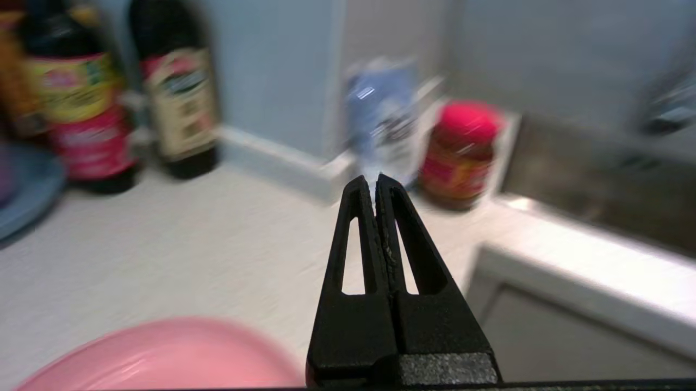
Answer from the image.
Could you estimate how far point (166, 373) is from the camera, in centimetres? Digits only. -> 24.9
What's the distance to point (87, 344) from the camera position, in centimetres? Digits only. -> 25.1
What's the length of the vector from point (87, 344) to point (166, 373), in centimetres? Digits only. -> 6.0
